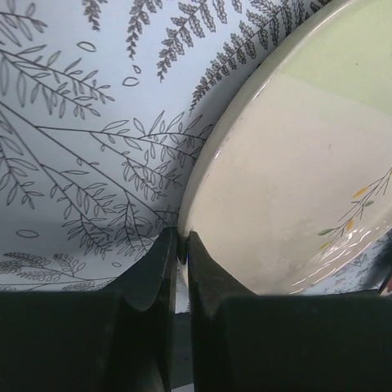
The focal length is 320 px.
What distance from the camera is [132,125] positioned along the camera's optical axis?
0.363 feet

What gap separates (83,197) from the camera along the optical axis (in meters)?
0.120

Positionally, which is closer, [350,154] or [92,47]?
[92,47]

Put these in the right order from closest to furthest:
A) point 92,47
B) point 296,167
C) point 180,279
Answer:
point 92,47
point 296,167
point 180,279

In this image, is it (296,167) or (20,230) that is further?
(296,167)

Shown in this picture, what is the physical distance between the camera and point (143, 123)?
11.3 cm

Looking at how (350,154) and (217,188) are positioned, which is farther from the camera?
(350,154)

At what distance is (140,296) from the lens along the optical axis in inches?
2.93

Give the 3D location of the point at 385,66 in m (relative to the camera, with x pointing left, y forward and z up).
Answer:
(-0.083, 0.143, 0.057)

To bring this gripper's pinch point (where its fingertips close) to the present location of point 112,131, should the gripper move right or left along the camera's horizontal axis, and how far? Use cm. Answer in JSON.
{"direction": "left", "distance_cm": 2.1}

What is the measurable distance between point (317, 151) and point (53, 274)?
137mm

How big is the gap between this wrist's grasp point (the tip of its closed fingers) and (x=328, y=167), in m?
0.089

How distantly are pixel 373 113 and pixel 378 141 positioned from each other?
2.4 centimetres

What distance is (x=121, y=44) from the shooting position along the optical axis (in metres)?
0.093

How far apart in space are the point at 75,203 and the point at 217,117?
0.209 feet

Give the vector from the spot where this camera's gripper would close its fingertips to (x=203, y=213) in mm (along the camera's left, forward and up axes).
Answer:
(-11, -2, 11)

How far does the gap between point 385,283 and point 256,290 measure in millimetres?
210

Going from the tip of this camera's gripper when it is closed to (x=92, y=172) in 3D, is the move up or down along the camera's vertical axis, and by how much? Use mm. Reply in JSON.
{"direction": "up", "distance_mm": 28}

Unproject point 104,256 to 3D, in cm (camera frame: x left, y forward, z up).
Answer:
(4.2, 14.5, -2.8)

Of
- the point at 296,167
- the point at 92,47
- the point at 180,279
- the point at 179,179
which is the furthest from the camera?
the point at 180,279

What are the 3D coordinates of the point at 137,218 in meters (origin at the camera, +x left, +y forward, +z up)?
(0.026, 0.140, -0.010)

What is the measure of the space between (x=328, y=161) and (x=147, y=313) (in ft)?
0.451

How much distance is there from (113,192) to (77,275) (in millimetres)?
48

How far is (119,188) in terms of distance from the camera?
12.5cm

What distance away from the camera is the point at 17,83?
0.282 feet

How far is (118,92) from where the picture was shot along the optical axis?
10.1cm

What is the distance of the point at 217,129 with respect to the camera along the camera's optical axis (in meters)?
0.123
